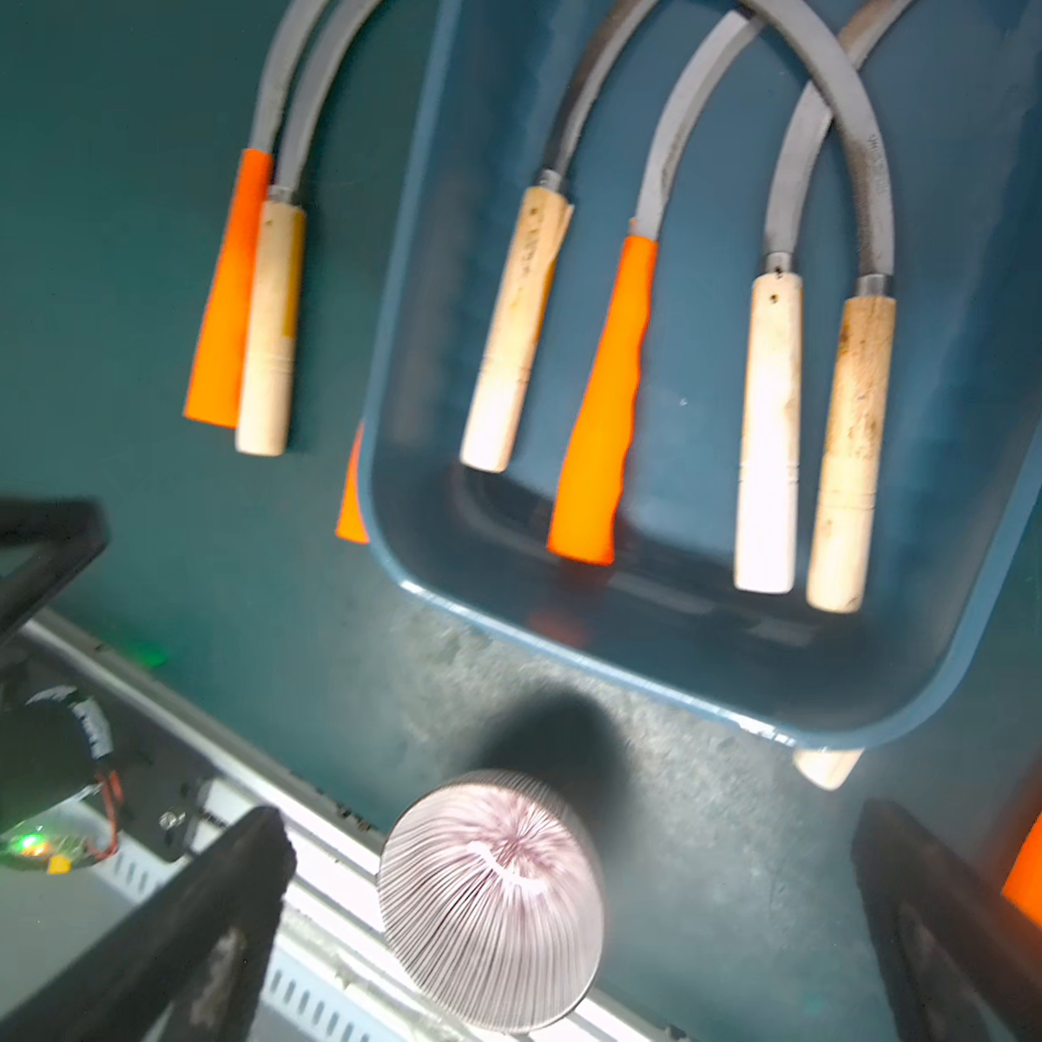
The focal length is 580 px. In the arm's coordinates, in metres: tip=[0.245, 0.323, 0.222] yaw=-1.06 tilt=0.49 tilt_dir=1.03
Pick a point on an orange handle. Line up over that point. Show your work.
Orange handle: pixel (595, 461)
Spot straight below the gripper: (658, 613)
Offset right in the picture ≈ -0.030 m
Offset up in the picture ≈ 0.065 m
Picture right, in the arm's axes = (cos(yaw), sin(yaw)) = (cos(-1.06), sin(-1.06)) = (0.489, -0.872)
Picture up, in the arm's axes = (-sin(yaw), cos(yaw)) = (0.872, 0.489)
Move = offset right × picture right + offset up × picture up = -0.030 × (0.489, -0.872) + 0.065 × (0.872, 0.489) = (0.042, 0.058) m
Goal = tip + move = (0.245, 0.323) + (0.042, 0.058) = (0.287, 0.381) m
Length of the move = √(0.042² + 0.058²) = 0.072 m
Lined up to begin with (within 0.02 m)? 0.072 ≥ 0.02, so no
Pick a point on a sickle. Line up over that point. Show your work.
Sickle: pixel (219, 359)
Spot straight below the gripper: (658, 613)
Offset right in the picture ≈ -0.246 m
Offset up in the picture ≈ 0.118 m
Picture right, in the arm's axes = (cos(yaw), sin(yaw)) = (cos(-1.06), sin(-1.06)) = (0.489, -0.872)
Picture up, in the arm's axes = (-sin(yaw), cos(yaw)) = (0.872, 0.489)
Move = offset right × picture right + offset up × picture up = -0.246 × (0.489, -0.872) + 0.118 × (0.872, 0.489) = (-0.017, 0.272) m
Goal = tip + move = (0.245, 0.323) + (-0.017, 0.272) = (0.228, 0.595) m
Length of the move = √((-0.017)² + 0.272²) = 0.273 m
Lined up to begin with (within 0.02 m)? 0.273 ≥ 0.02, so no
